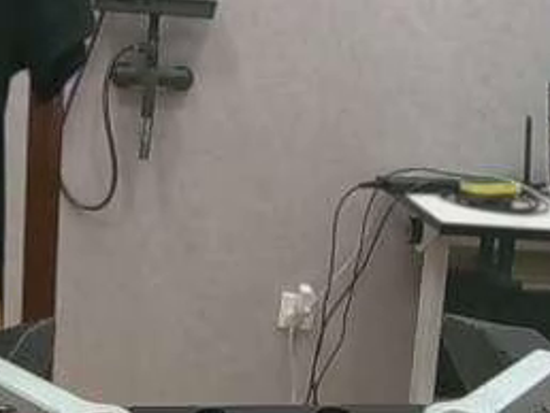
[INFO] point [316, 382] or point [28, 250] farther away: point [316, 382]
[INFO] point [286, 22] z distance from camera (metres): 2.0
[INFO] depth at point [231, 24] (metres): 2.0
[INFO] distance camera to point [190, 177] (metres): 2.0
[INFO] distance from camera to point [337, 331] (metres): 2.2
